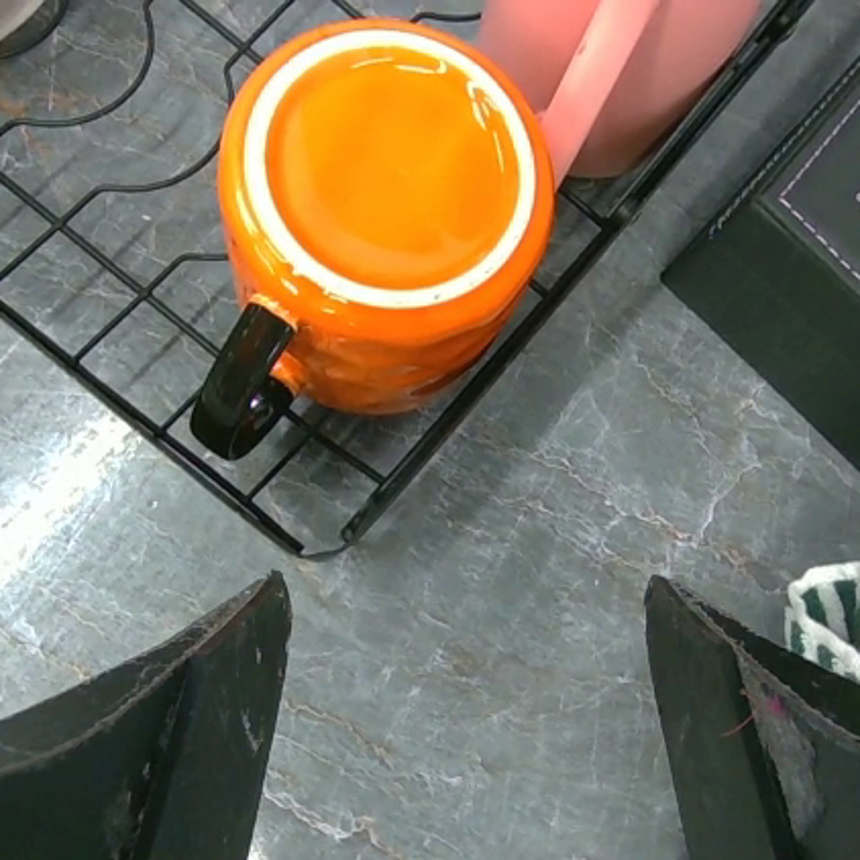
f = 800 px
Is the pink mug at pixel (x=610, y=72) located on the left relative to the gripper in this image? (yes/no) -> No
Tell me how much farther the gripper must advance to line up with the pink mug at pixel (x=610, y=72). Roughly is fine. -> Approx. 6 inches
What is the projected distance from the fingertips to the orange mug at pixel (x=388, y=168) along the approach direction? Roughly is fine. -> Approx. 4 inches
Tell me which way, left or right, the TCP should go for the orange mug at pixel (x=388, y=168). -> Left
